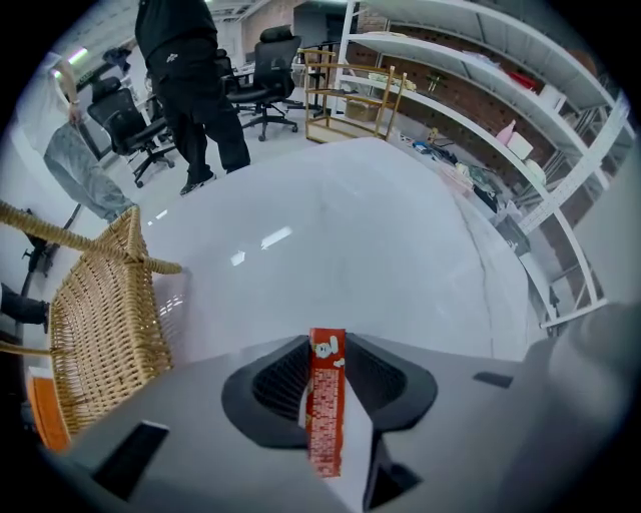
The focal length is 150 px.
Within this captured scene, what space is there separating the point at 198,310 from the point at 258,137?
63.60 inches

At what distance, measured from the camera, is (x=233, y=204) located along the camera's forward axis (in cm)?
15.9

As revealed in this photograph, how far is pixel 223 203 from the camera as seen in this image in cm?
15.8

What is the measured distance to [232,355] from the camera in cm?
9.4

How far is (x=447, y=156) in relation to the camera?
98.5 cm

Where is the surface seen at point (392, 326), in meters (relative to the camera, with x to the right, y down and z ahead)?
(0.060, 0.058, 0.121)

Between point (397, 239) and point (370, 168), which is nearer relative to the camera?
point (397, 239)

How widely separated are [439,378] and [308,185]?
0.857 feet

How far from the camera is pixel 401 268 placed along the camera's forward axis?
0.149 m

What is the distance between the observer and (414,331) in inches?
4.73

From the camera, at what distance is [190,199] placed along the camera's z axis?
155mm

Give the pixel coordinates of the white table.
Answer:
(351, 230)

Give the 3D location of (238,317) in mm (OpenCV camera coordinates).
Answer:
(-68, 46, 108)

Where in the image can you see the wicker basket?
(99,331)

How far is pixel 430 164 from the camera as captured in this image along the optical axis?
0.933m

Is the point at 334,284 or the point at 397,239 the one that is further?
the point at 397,239

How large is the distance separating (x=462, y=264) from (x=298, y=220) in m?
0.220

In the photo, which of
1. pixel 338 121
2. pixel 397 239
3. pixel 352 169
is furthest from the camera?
pixel 338 121

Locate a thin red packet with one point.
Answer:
(327,411)

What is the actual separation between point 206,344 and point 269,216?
0.135m
